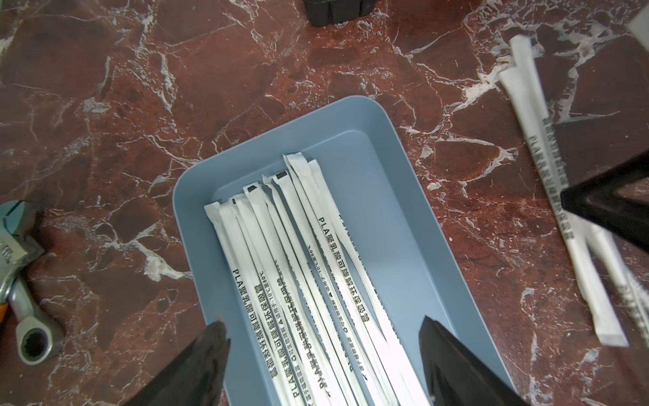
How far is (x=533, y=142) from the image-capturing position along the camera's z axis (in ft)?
0.699

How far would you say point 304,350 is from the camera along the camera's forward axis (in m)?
0.189

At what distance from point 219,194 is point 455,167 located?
22.6cm

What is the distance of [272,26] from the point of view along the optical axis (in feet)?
0.816

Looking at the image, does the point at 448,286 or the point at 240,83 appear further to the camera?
the point at 240,83

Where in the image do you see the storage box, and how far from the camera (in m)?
(404, 217), 0.208 m

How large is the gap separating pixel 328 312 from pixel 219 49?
27.6cm

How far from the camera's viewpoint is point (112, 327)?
0.212 m

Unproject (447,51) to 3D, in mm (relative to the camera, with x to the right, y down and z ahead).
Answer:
(126, -143, 232)

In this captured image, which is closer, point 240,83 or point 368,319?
point 368,319

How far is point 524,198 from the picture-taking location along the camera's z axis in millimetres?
206

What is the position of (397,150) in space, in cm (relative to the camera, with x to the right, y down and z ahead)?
(6.2, -4.0, 19.1)

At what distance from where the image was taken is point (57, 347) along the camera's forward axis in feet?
0.681

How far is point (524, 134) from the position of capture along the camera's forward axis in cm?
21.5

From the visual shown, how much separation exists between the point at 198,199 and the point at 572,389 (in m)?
0.344

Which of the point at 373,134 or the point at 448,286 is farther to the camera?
the point at 373,134

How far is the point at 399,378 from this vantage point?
0.603ft

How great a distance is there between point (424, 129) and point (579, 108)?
0.480 ft
